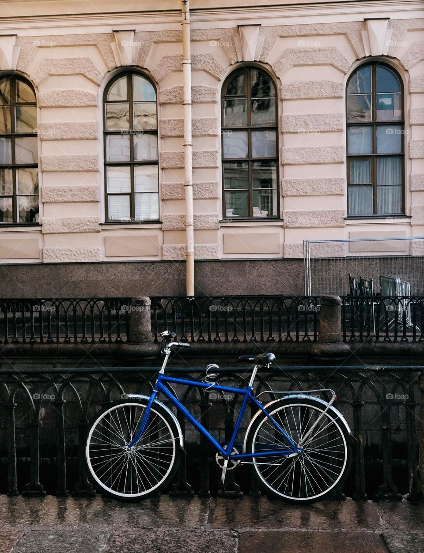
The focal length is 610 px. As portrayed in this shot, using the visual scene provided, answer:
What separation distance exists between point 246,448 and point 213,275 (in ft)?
27.3

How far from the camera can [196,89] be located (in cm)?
1261

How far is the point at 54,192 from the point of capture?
13.0 m

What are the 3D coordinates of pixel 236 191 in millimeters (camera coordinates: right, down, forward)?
(513, -1818, 13086)

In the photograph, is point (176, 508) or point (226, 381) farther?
point (226, 381)

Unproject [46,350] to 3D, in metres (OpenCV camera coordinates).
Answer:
(-2.38, 1.06, 8.84)

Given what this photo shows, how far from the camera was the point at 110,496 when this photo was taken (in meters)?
4.59

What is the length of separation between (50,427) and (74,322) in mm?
1534

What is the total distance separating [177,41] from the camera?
12.6 meters

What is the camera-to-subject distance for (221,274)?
12.8 metres

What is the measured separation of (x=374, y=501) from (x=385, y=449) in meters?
0.45

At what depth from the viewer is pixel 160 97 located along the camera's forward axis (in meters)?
12.7

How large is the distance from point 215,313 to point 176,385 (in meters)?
1.32

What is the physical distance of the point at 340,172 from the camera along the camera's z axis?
41.5 feet

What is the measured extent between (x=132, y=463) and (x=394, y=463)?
15.8ft

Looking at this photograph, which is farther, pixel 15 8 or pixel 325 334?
pixel 15 8

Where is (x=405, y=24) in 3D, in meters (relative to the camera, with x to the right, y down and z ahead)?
(3.87, -5.05, 12.30)

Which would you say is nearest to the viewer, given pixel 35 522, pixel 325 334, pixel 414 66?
pixel 35 522

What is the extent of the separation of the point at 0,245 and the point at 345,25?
8476 millimetres

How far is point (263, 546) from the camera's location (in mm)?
3826

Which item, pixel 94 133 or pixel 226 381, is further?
pixel 94 133

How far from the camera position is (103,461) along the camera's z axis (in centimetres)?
495

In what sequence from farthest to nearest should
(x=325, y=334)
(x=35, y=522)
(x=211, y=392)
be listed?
(x=325, y=334)
(x=211, y=392)
(x=35, y=522)
